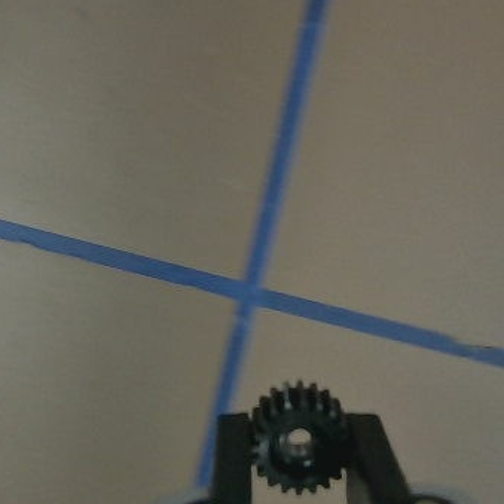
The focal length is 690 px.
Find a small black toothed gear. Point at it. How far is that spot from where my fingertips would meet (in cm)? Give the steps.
Where the fingertips would meet: at (297, 458), depth ~ 16.0 cm
Small black toothed gear: at (301, 433), depth ~ 14.3 cm
Ahead = object depth - fingertip depth = 14.3 - 16.0 = -1.7 cm
Right of the fingertips ~ -0.1 cm
Down from the fingertips ~ -1.2 cm
Straight-line distance = sqrt(ahead**2 + right**2 + down**2) = sqrt((-1.7)**2 + (-0.1)**2 + (-1.2)**2) = 2.1 cm
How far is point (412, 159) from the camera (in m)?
0.337
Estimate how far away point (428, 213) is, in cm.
34.2
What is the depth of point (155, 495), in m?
0.377
